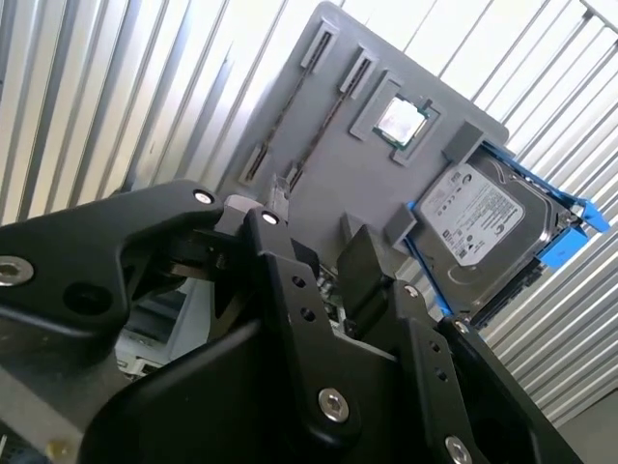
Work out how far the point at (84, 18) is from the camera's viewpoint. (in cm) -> 29.6 cm.
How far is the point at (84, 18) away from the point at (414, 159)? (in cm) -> 29.9 cm.
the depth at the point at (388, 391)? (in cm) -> 8.0 cm.
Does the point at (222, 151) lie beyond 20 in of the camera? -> No.
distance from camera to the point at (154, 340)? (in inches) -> 10.2 in.
